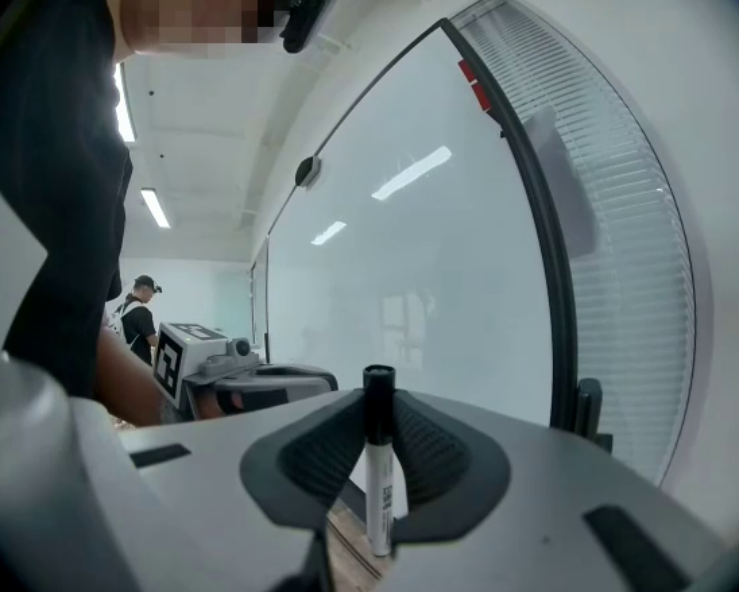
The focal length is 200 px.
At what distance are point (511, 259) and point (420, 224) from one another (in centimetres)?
12.9

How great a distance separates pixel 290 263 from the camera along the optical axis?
28.78 inches

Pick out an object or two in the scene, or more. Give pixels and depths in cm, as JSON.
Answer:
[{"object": "whiteboard marker", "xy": [379, 467], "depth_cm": 10.6}]

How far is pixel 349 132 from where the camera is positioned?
1.342ft

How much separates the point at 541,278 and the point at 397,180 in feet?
0.810

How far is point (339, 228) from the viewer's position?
0.433 metres

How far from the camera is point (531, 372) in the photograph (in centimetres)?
15.0

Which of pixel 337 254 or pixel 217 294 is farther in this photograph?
pixel 217 294

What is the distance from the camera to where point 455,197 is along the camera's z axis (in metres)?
0.214

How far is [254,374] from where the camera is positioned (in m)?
0.180

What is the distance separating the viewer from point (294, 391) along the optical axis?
0.151m

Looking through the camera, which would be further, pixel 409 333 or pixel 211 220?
pixel 211 220

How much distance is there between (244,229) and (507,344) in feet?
18.326

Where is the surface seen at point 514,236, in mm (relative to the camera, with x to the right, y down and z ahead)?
(138, -56, 164)

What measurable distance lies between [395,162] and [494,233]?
0.208 meters

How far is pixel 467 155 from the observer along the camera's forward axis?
195mm

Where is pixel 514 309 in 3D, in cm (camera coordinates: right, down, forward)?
(13.6, 1.3, 16.6)

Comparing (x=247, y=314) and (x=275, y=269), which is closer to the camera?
(x=275, y=269)
